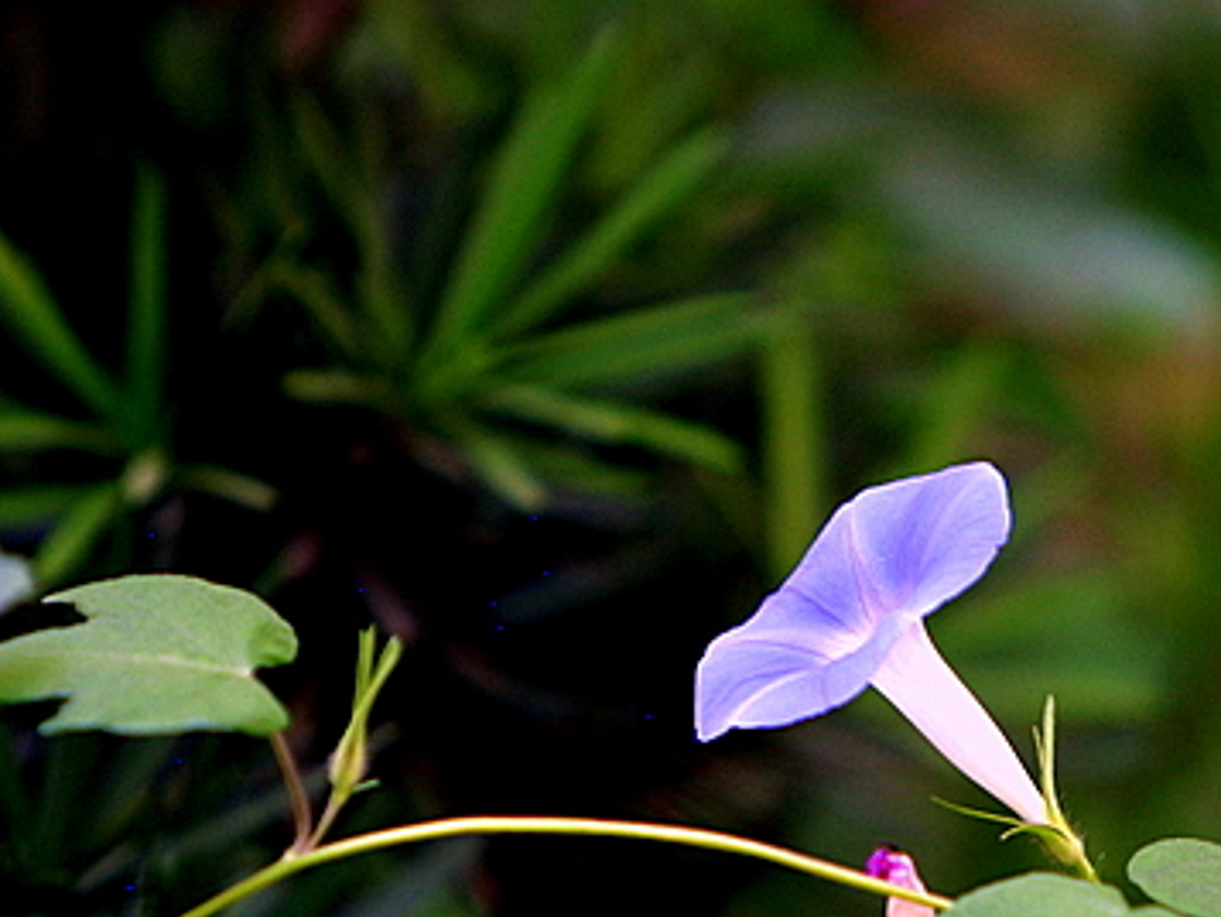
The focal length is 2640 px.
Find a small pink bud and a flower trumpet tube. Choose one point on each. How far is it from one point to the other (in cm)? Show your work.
Small pink bud: pixel (904, 908), depth ≈ 31.2 cm
Flower trumpet tube: pixel (877, 627), depth ≈ 32.5 cm
Gap across the image ≈ 3.4 cm
Depth gap = 32.5 - 31.2 = 1.3 cm
Distance = √(gap across the image² + depth gap²) = √(3.4² + 1.3²) = 3.6 cm
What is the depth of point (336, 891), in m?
0.446
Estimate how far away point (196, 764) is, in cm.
40.7
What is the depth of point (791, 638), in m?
0.340
